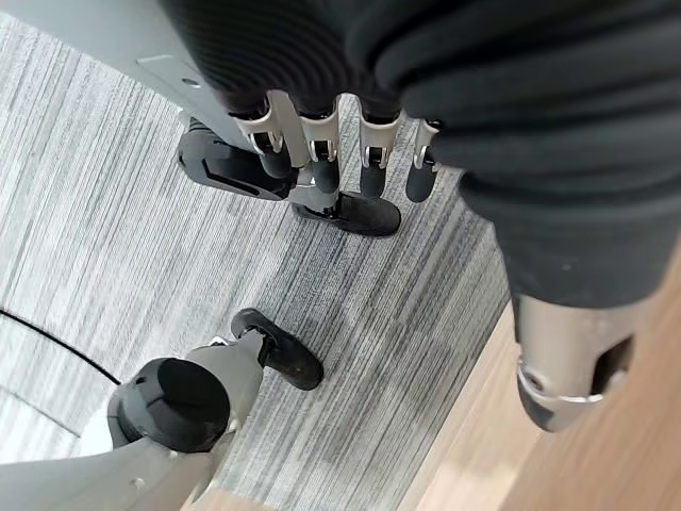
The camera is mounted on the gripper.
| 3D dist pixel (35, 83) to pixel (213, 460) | 28.5 inches. |
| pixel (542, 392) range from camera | 3.9 inches. |
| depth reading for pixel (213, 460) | 11.5 inches. |
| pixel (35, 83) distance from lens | 23.0 inches. |
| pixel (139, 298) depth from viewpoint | 23.3 inches. |
